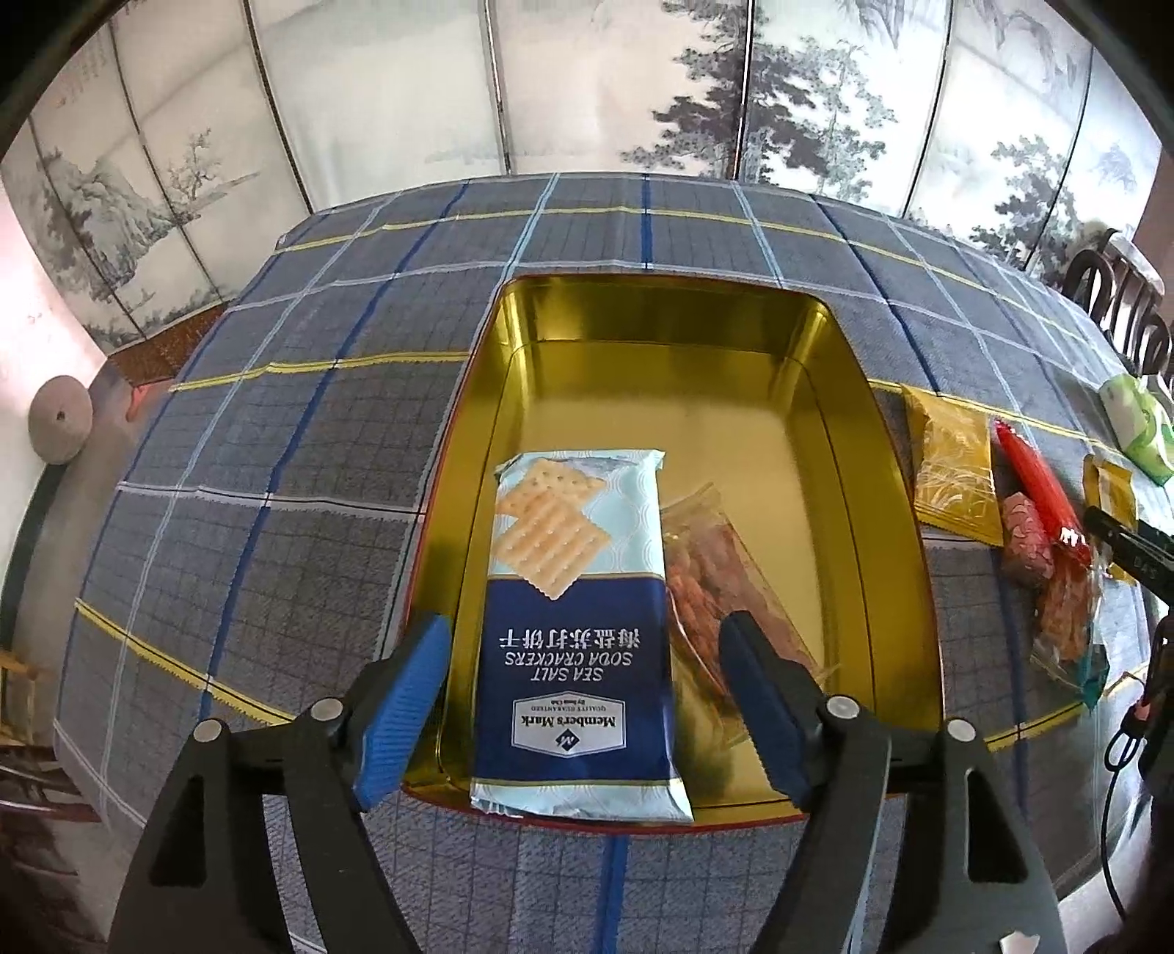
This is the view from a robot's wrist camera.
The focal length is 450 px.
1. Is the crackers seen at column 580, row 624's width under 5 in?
Yes
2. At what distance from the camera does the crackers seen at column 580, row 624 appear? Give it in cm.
12 cm or so.
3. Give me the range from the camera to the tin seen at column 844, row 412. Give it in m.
The camera is 0.19 m from the tin seen at column 844, row 412.
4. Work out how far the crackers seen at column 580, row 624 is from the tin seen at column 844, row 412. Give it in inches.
Around 7 in.
